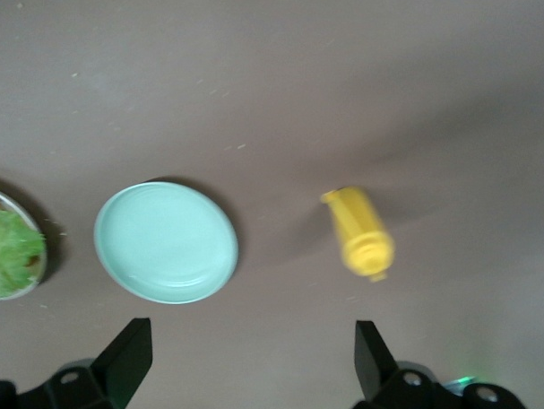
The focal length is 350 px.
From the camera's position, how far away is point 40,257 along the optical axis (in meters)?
0.519

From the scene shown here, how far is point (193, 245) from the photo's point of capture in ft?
1.703

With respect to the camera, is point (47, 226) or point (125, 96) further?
point (47, 226)

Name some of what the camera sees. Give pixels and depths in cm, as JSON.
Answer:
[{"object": "yellow bottle", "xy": [359, 232], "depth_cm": 36.3}, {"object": "mint-green plate", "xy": [165, 241], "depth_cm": 51.8}]

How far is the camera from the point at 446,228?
496mm

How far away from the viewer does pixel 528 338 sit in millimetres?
572

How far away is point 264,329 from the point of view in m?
0.585

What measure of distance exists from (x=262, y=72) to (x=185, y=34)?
0.099m

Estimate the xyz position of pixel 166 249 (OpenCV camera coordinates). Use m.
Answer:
(-0.158, 0.068, 0.524)

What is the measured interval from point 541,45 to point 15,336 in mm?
898

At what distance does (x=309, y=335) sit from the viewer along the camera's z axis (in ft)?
1.921

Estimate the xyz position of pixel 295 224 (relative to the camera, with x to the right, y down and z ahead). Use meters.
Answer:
(0.034, 0.029, 0.504)

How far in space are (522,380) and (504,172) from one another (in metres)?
0.411

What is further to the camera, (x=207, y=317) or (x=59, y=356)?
(x=59, y=356)

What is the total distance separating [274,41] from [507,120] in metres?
0.311

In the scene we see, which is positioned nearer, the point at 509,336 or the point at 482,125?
the point at 482,125

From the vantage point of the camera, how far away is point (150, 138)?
0.462 metres

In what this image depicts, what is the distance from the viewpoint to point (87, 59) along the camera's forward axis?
16.79 inches
